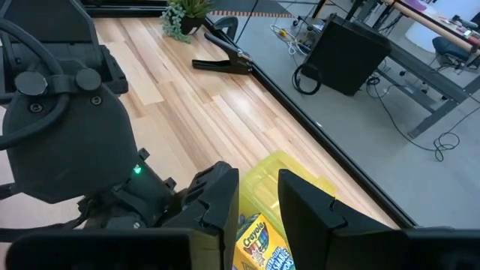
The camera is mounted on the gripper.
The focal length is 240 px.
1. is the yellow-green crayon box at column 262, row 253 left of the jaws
no
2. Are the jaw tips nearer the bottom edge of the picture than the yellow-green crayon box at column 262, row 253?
no
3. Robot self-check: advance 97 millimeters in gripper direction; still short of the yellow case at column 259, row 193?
yes
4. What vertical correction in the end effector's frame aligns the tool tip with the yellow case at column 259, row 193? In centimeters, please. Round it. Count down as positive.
17
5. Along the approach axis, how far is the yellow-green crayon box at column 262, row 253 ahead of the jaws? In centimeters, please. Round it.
14
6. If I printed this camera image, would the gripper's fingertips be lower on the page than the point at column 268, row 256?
no
